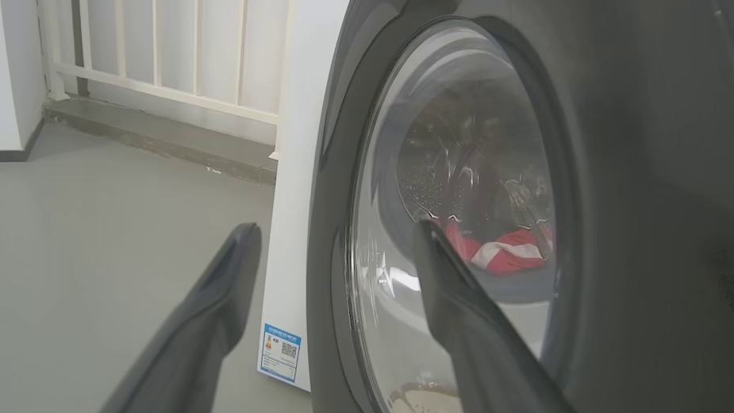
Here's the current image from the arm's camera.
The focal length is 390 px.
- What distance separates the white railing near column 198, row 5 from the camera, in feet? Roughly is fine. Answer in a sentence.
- Judging by eye, the white railing near column 198, row 5 is 4 feet from the camera.
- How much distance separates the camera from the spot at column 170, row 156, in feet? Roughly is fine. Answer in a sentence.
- The range from the camera to the spot at column 170, row 156 is 5 feet.
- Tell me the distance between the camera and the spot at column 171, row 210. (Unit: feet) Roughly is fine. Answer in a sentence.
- From the viewpoint of this photo, the spot at column 171, row 210 is 4 feet away.
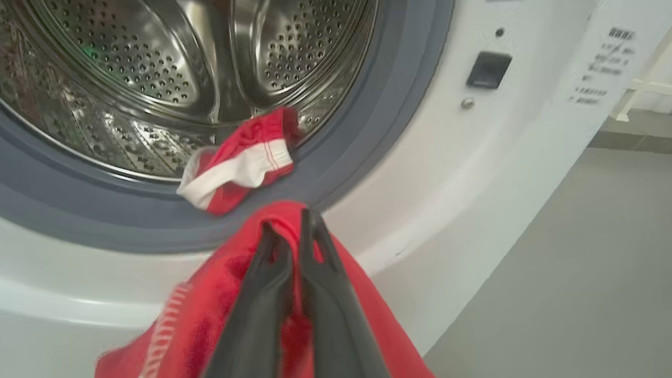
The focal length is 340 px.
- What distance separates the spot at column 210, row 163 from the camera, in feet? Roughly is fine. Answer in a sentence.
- Judging by eye, the spot at column 210, row 163 is 1 foot from the camera.
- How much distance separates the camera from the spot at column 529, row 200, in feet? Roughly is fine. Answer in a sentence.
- The range from the camera to the spot at column 529, row 200 is 1 foot.
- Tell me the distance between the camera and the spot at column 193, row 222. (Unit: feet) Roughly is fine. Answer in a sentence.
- From the viewpoint of this photo, the spot at column 193, row 222 is 1 foot away.
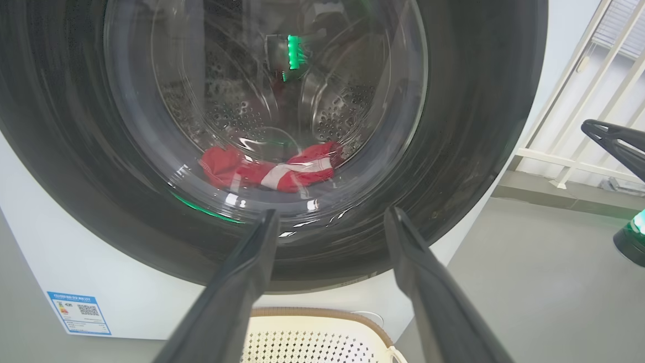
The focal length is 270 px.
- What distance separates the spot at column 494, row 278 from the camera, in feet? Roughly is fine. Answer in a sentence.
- Judging by eye, the spot at column 494, row 278 is 3 feet from the camera.
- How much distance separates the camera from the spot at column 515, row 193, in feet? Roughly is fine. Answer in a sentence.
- The range from the camera to the spot at column 515, row 193 is 5 feet.
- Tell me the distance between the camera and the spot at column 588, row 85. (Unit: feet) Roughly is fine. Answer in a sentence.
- From the viewpoint of this photo, the spot at column 588, row 85 is 4 feet away.
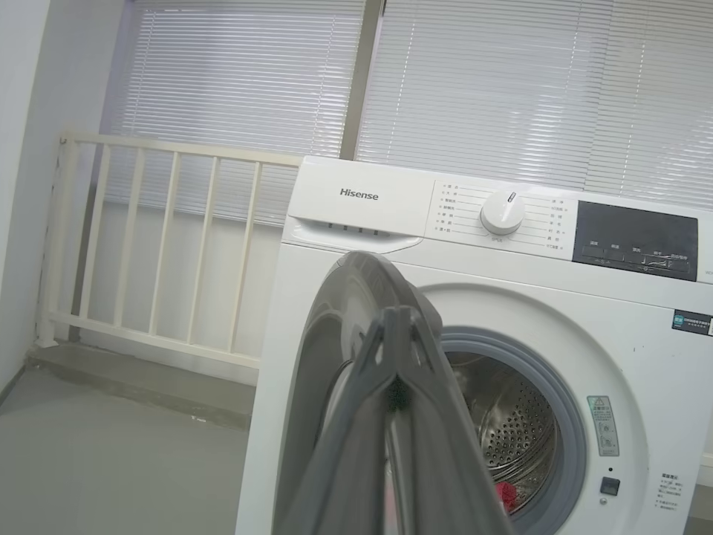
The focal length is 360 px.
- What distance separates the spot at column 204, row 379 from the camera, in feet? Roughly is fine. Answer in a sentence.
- Judging by eye, the spot at column 204, row 379 is 5 feet from the camera.
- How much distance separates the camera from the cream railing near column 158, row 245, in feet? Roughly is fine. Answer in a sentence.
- The range from the camera to the cream railing near column 158, row 245 is 5 feet.
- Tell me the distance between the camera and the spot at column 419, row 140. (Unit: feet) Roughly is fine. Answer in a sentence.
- From the viewpoint of this photo, the spot at column 419, row 140 is 5 feet away.
